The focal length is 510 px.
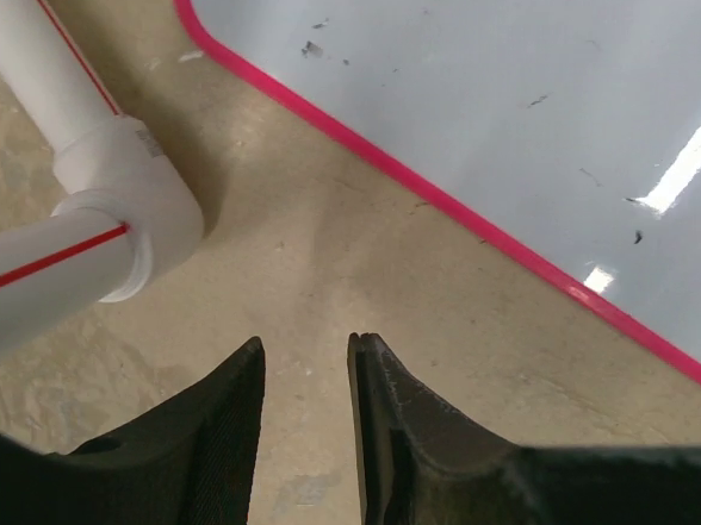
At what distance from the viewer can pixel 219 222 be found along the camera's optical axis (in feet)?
0.618

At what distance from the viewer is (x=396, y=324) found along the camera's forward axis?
7.44 inches

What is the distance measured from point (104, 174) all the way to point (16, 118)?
65 mm

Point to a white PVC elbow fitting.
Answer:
(128, 201)

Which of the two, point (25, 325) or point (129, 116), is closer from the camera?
point (25, 325)

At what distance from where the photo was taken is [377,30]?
0.158 metres

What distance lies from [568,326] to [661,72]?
0.277ft

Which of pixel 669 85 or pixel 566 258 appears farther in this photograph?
pixel 566 258

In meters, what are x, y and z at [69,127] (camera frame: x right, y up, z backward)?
(-0.088, 0.042, -0.158)

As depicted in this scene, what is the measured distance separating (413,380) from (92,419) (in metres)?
0.184

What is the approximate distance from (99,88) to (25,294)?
82mm

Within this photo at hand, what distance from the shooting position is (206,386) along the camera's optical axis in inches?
4.04

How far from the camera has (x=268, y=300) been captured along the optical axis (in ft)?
0.639

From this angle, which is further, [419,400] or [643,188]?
[643,188]

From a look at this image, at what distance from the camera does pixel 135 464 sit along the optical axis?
0.060 metres

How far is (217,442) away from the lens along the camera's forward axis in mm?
82

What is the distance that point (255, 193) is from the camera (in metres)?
0.183

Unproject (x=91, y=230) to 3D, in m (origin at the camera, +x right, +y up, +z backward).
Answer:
(-0.071, 0.009, -0.138)
